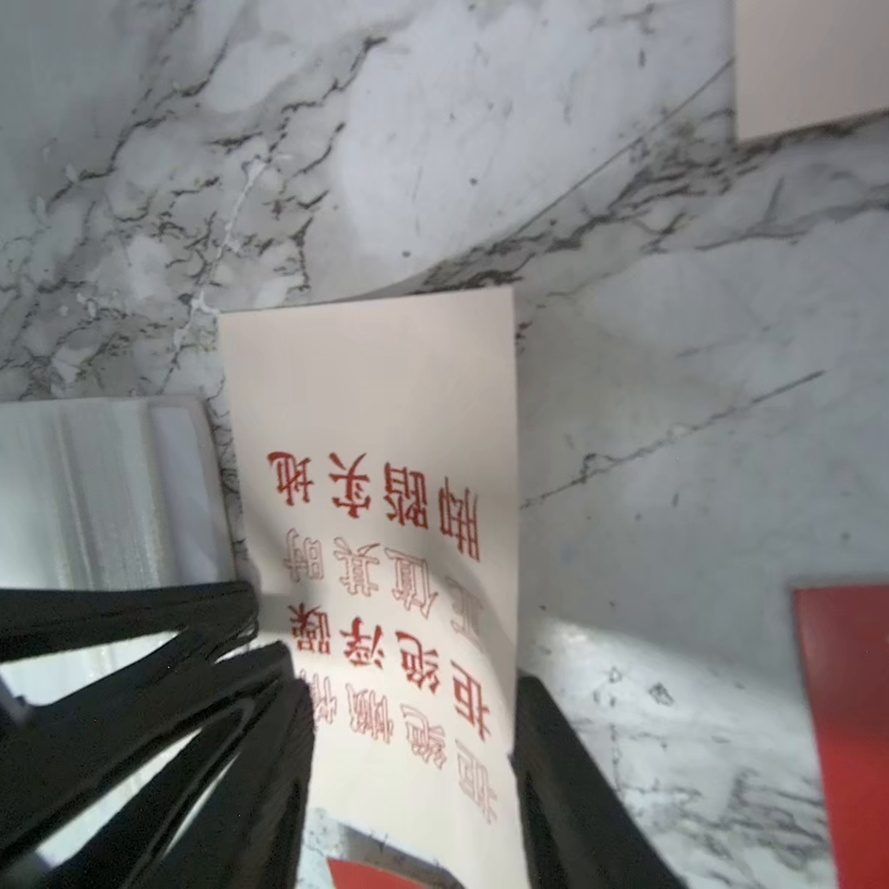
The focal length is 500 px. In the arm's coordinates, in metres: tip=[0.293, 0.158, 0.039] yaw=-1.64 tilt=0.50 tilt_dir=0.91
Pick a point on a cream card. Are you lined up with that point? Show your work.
Cream card: pixel (381, 386)
Spot straight below the gripper: (465, 631)
Offset right in the picture ≈ -0.023 m
Offset up in the picture ≈ 0.055 m
Picture right, in the arm's axes = (cos(yaw), sin(yaw)) = (cos(-1.64), sin(-1.64)) = (-0.069, -0.998)
Picture up, in the arm's axes = (-sin(yaw), cos(yaw)) = (0.998, -0.069)
Move = offset right · picture right + offset up · picture up = -0.023 · (-0.069, -0.998) + 0.055 · (0.998, -0.069) = (0.056, 0.019) m
New position = tip + move = (0.293, 0.158) + (0.056, 0.019) = (0.349, 0.177) m
Distance to move = √(0.056² + 0.019²) = 0.059 m
Lined up (within 0.02 m)? 0.059 ≥ 0.02, so no
